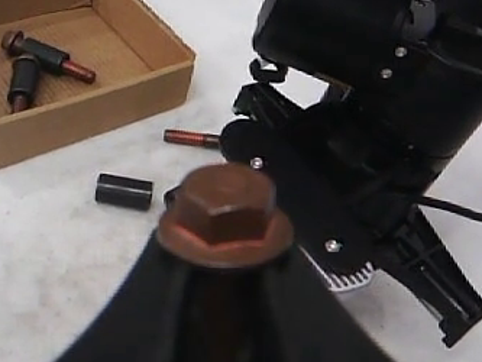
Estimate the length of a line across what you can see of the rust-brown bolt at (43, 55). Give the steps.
Actual size ≈ 7.7 cm
Endpoints: (3, 37), (95, 79)
Apparent size = √((95 - 3)² + (79 - 37)²) = 101 px
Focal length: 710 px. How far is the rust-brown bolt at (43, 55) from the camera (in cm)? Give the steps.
Depth = focal length × actual size / apparent size = 710 × 7.7 / 101 = 54.1 cm
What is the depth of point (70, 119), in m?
0.458
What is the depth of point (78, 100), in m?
0.452
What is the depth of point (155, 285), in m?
0.094
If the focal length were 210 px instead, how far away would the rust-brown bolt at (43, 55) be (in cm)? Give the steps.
Depth = focal length × actual size / apparent size = 210 × 7.7 / 101 = 16.0 cm
